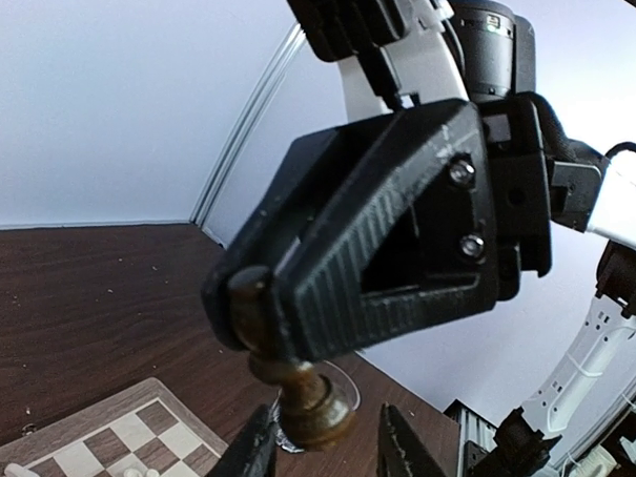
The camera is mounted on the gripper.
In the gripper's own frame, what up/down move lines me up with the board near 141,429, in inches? You'd move 6.6 inches down.
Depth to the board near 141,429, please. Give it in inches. The depth is 9.8 inches.
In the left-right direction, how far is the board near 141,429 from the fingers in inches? I'd say 6.4 inches to the left.
